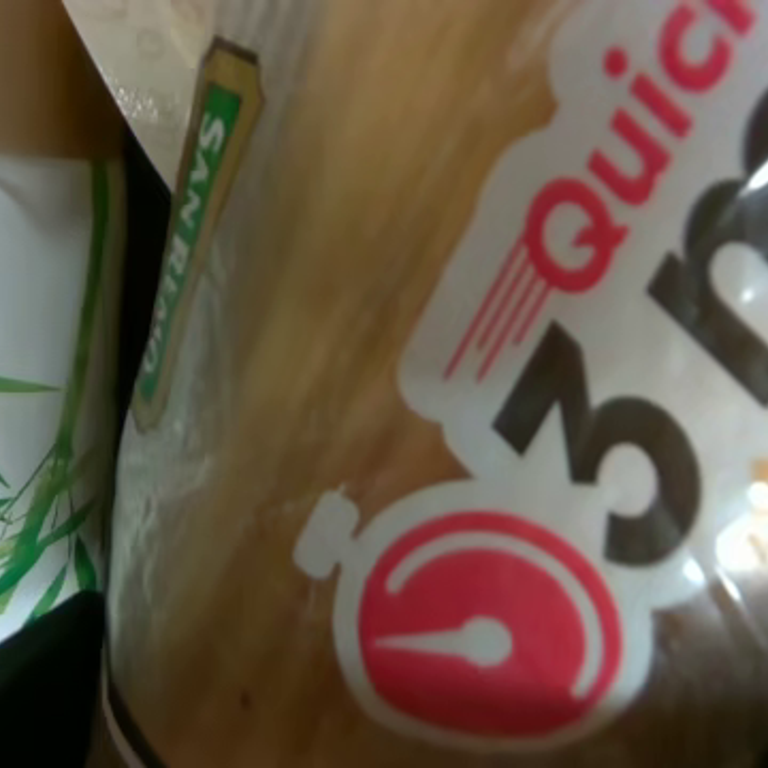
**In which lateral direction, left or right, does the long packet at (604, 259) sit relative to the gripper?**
right

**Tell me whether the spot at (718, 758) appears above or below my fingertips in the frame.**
below

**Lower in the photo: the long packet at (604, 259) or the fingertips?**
the fingertips

